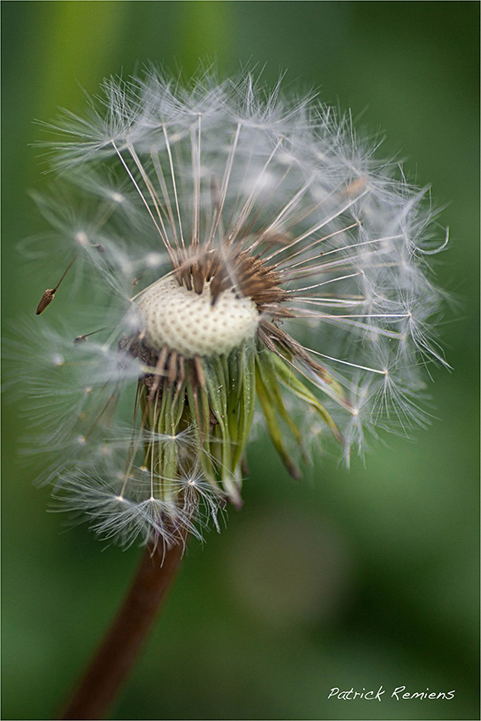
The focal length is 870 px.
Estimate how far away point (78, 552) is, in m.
0.108
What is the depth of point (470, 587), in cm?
10.3
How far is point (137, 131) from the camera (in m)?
0.087
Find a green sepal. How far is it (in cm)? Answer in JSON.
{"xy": [274, 409], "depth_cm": 7.9}
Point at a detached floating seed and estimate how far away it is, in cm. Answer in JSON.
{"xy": [52, 291], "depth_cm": 7.8}
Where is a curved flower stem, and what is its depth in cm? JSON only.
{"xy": [125, 634], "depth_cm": 8.2}
